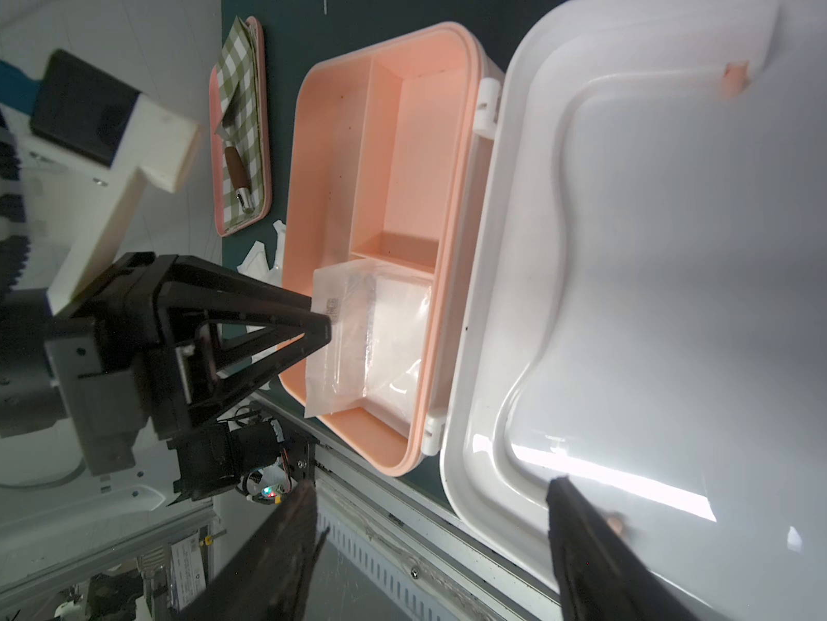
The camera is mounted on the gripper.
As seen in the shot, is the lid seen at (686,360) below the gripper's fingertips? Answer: no
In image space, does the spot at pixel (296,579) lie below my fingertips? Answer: yes
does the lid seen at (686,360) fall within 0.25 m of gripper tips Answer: yes
